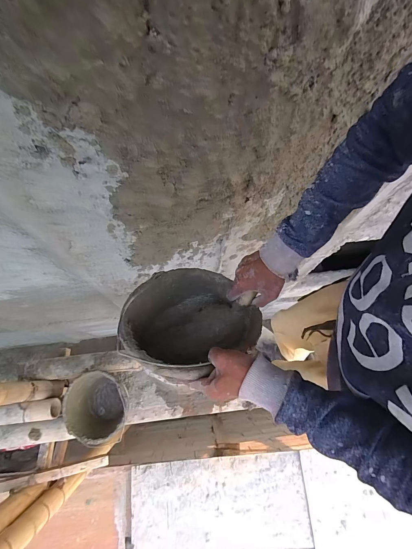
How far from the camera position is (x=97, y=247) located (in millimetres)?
952

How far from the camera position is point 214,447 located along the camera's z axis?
7.779 feet

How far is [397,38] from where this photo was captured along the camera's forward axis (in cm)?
42.6

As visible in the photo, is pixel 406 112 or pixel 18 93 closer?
pixel 406 112

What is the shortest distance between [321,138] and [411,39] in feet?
0.663

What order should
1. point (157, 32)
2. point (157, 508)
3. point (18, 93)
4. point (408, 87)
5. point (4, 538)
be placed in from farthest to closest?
1. point (157, 508)
2. point (4, 538)
3. point (18, 93)
4. point (157, 32)
5. point (408, 87)

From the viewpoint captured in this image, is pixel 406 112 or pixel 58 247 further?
pixel 58 247

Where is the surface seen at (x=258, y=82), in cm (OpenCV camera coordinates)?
(9.0, -32.8, 46.9)

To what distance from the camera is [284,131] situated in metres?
0.573

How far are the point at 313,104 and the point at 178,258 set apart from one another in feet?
2.432

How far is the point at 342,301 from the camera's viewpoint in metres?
0.375

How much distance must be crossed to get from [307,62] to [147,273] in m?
0.970

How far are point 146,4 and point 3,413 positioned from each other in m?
1.327

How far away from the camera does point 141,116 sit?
50.1 centimetres

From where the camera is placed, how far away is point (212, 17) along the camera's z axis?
1.229 feet

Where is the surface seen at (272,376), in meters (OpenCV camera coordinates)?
(0.086, 0.132, 0.352)

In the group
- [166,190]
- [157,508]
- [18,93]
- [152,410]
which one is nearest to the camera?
[18,93]

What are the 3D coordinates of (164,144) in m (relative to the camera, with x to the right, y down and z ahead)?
(-0.086, -0.271, 0.571)

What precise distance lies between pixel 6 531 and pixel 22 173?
3.475ft

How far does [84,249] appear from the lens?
0.952m

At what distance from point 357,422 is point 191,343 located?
0.297 meters

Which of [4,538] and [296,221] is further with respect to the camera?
[4,538]

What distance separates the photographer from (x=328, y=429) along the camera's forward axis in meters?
0.315
